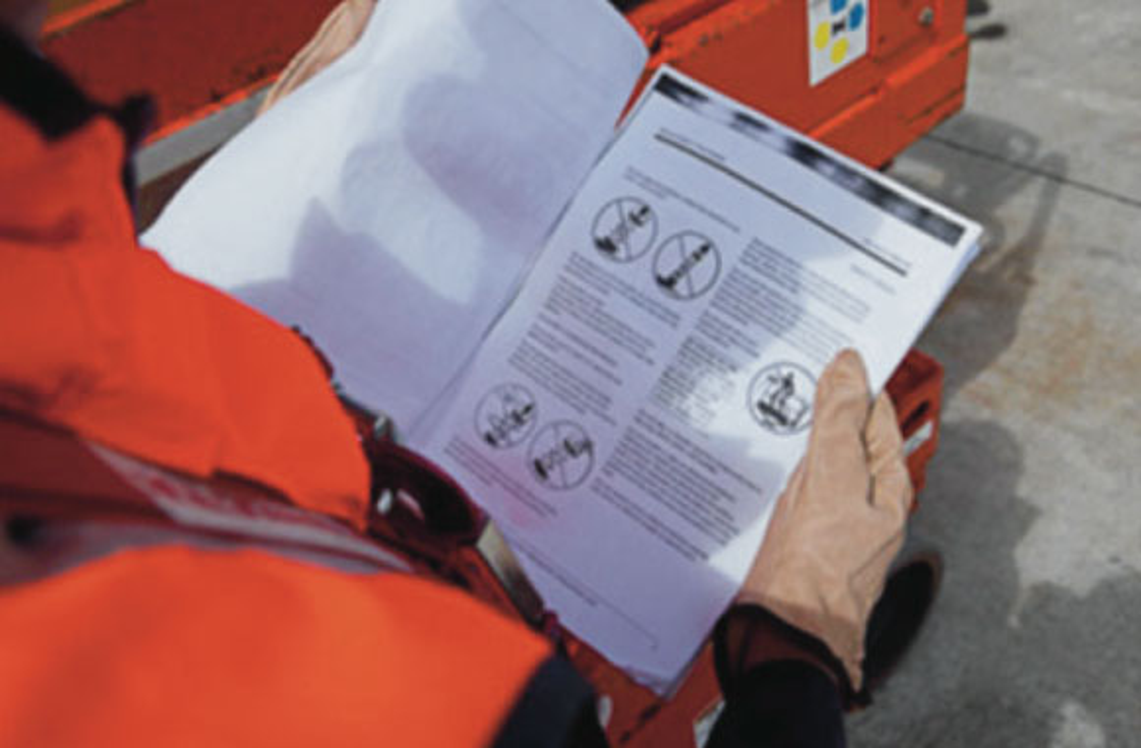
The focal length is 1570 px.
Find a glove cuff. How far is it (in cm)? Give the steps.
Location: (774, 644)
Endpoints: (715, 630), (870, 697)
Size in the image = sqrt((870 - 715)^2 + (697 - 630)^2) = 169 px
Real size: about 8.9 cm
Distance from the camera = focal length * real size / size in the image = 1570 * 8.9 / 169 = 82.7 cm
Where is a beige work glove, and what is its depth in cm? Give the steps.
Location: (837, 520)
Endpoints: (852, 685), (860, 359)
Size in the image = sqrt((860 - 852)^2 + (685 - 359)^2) = 326 px
Real size: about 17.5 cm
Distance from the camera = focal length * real size / size in the image = 1570 * 17.5 / 326 = 84.3 cm
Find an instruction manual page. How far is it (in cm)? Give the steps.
Location: (681, 365)
Endpoints: (545, 595), (817, 146)
Size in the image = sqrt((817 - 545)^2 + (595 - 146)^2) = 525 px
Real size: about 29.2 cm
Distance from the camera = focal length * real size / size in the image = 1570 * 29.2 / 525 = 87.3 cm
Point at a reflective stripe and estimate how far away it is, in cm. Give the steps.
Location: (240, 512)
Endpoints: (87, 445), (410, 567)
Size in the image = sqrt((410 - 87)^2 + (567 - 445)^2) = 345 px
Real size: about 13.3 cm
Distance from the camera = focal length * real size / size in the image = 1570 * 13.3 / 345 = 60.5 cm
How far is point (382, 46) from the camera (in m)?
0.879
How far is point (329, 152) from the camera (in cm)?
86.7
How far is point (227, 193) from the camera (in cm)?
88.3
